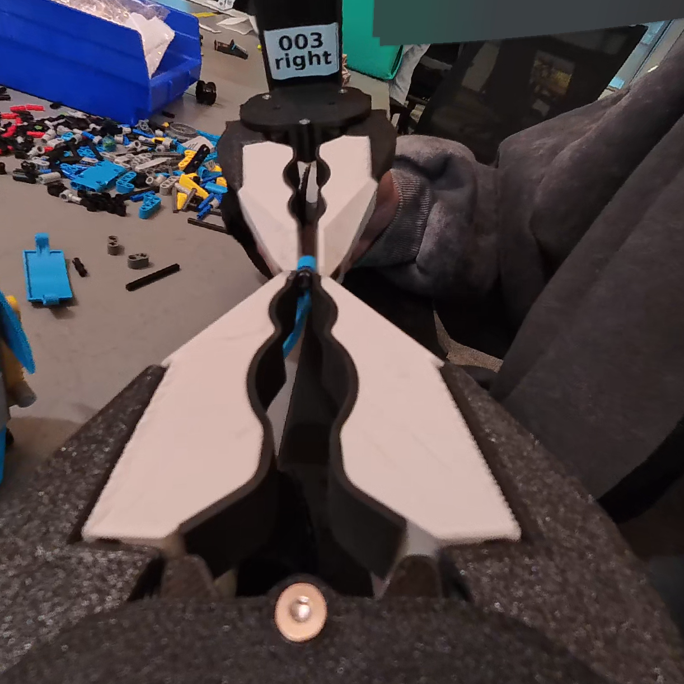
Operator: Which is farther away in this picture, the blue bin at [3, 32] or the grey table at [95, 340]?
Robot: the blue bin
Operator: Of point [192, 484] and point [129, 22], which lies nearer to the camera?
Robot: point [192, 484]
Operator: Of the two, point [431, 385] and point [9, 336], which is closest to the camera?
Robot: point [431, 385]
Operator: Tell me the distance between the camera and point [430, 433].
Robot: 8.2 cm
Operator: please estimate depth for point [458, 523]
Robot: 6.8 cm
Operator: Tell me the distance between point [458, 523] and the grey table at [95, 340].
Robot: 24.9 cm
Operator: Range to point [212, 481]?
Robot: 7.0 cm
